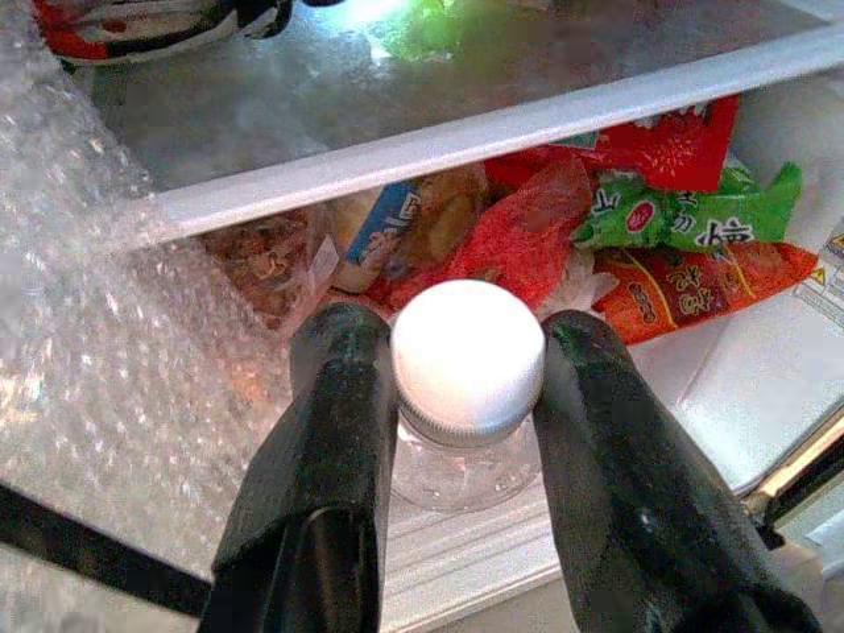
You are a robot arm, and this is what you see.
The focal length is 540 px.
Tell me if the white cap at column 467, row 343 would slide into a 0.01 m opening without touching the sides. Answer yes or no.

No.

